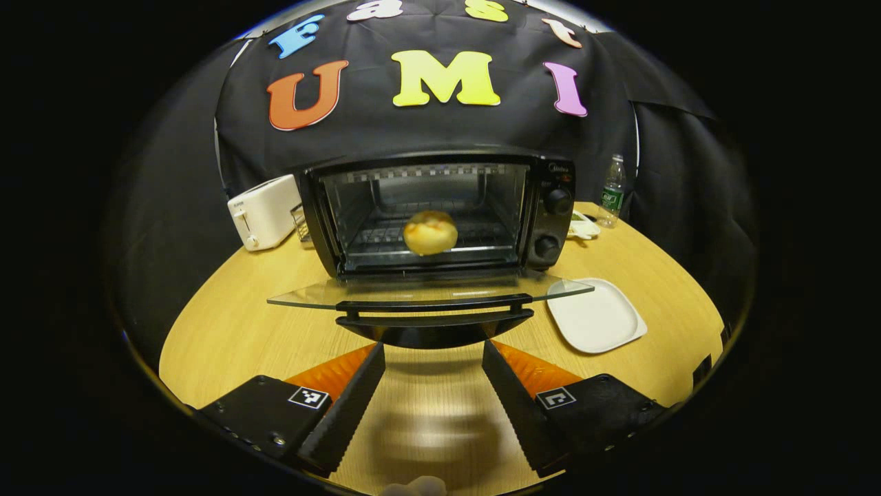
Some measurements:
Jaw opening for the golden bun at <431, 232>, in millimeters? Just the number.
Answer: 62
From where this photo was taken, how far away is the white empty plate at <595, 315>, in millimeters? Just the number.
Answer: 218
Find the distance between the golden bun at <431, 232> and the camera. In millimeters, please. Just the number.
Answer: 245
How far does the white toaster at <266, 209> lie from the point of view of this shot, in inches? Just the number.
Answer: 13.5
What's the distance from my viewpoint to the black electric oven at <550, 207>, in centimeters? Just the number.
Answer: 21.8
